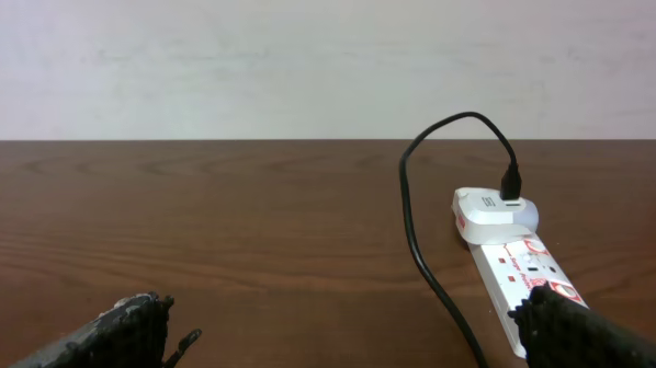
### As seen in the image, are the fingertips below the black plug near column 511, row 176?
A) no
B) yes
B

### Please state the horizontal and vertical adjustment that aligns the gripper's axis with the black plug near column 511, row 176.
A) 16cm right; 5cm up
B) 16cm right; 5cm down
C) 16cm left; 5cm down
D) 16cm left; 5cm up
B

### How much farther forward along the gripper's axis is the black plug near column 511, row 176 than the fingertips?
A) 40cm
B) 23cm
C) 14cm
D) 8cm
B

